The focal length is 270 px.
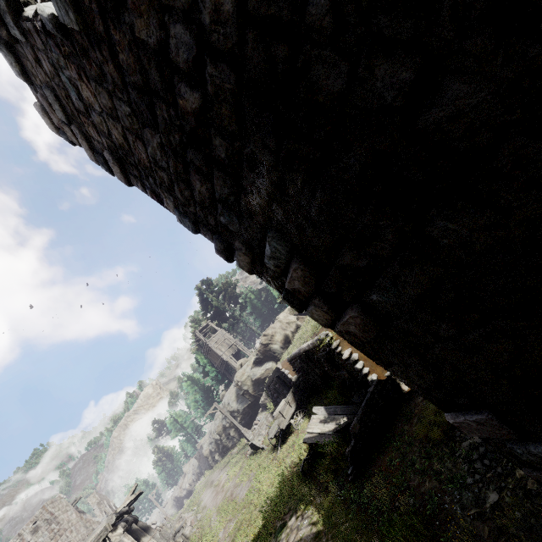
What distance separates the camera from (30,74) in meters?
4.40

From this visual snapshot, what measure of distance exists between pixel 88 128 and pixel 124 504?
580 inches

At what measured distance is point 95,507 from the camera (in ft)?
89.6

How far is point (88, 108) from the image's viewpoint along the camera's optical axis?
3.90m

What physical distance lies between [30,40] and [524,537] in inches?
376

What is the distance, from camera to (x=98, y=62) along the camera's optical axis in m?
3.00

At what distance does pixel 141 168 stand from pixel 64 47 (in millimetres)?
1495

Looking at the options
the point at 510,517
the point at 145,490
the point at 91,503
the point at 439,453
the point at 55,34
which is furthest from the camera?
the point at 145,490

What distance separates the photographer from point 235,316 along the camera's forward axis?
43906 mm

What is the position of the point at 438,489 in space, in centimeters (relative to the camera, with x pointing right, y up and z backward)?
(329, -431, -533)

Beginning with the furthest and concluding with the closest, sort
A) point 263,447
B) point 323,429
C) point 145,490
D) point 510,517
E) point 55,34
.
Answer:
point 145,490, point 263,447, point 323,429, point 510,517, point 55,34

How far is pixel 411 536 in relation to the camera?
195 inches

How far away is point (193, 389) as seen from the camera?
2148 inches

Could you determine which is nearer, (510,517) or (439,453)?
(510,517)

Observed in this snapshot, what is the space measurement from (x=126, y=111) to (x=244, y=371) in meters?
29.4

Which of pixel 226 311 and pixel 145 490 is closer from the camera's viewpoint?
pixel 226 311

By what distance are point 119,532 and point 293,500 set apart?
7.36 meters

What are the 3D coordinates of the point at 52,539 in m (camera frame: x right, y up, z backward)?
(-16.91, -20.79, -21.02)

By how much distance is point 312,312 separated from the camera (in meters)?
3.63

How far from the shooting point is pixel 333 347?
31.9 ft

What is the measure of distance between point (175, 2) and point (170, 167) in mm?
1806

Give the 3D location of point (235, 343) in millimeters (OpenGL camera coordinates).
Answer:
(-5188, -10437, -39062)

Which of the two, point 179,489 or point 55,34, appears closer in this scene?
point 55,34
